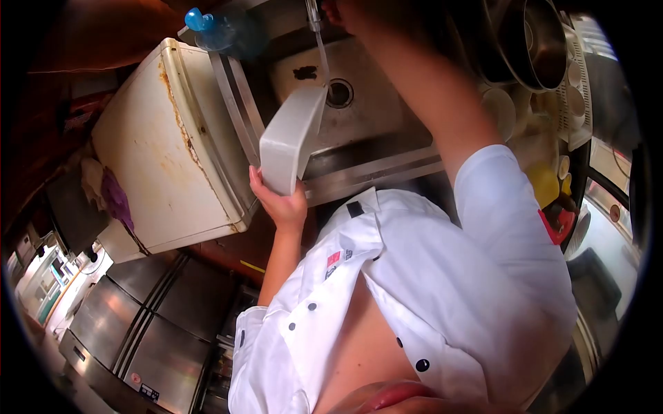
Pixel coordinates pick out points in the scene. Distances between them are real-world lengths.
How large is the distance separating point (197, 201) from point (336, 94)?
604 millimetres

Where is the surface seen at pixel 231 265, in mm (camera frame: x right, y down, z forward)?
(-939, 682, 1910)

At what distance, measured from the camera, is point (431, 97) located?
0.246 m

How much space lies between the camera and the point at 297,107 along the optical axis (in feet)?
1.291

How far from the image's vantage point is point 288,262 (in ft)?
1.432

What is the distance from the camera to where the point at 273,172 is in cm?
38.2

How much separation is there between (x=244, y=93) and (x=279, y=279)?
490 mm

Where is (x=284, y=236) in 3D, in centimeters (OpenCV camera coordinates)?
(-8.5, 8.3, 44.2)

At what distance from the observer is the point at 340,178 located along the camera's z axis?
0.625 m

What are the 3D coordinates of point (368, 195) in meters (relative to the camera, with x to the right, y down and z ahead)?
(0.117, -0.004, 0.555)

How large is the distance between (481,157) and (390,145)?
64.0 cm

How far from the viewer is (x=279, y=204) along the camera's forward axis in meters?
0.405

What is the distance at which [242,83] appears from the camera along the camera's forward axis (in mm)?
490

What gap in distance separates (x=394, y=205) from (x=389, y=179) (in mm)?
136

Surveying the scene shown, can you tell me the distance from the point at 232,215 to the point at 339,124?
20.16 inches

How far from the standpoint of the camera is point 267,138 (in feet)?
1.103

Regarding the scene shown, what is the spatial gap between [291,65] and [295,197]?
0.559 metres

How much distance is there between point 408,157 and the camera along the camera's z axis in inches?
22.71
